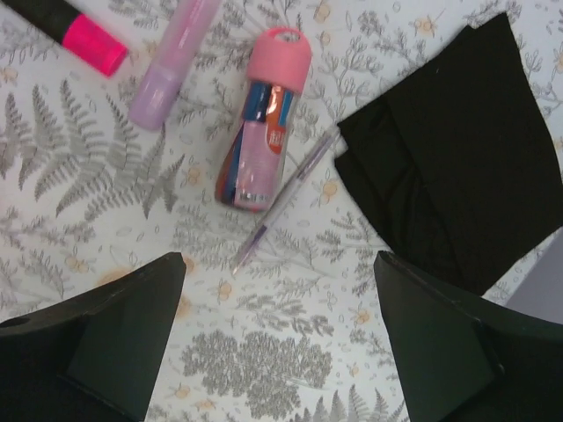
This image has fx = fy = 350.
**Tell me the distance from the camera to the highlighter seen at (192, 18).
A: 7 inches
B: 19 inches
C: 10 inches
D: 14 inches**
C

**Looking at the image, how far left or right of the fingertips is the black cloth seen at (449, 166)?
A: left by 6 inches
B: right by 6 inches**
B

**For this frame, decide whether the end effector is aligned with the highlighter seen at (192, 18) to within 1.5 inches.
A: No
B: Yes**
A

